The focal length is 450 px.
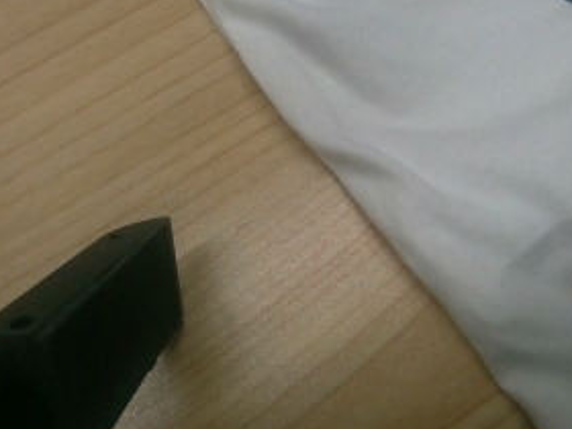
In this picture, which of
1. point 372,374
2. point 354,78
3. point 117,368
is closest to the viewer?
point 117,368

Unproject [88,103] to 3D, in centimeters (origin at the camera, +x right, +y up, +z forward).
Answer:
(-5.1, 2.9, 12.3)

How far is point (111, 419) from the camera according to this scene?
0.231 ft

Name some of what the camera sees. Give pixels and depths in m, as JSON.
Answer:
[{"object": "cloth", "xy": [526, 166], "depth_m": 0.101}]

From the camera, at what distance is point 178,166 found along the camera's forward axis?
0.11m

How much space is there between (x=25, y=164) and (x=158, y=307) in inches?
2.49

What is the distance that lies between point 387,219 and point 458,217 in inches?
0.66

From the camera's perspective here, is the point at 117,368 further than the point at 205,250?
No

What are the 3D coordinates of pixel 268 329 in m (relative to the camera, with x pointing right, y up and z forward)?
(-0.003, -0.025, 0.099)

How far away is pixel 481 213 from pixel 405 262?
21mm

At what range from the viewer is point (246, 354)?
0.321 feet

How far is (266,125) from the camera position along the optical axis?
11.5 cm

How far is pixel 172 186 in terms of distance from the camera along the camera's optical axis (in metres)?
0.11

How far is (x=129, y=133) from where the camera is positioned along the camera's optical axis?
119mm

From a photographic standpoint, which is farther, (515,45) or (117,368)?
(515,45)

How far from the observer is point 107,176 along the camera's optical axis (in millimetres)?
115

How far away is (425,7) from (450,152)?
0.149ft

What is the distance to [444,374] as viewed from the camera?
0.297 feet
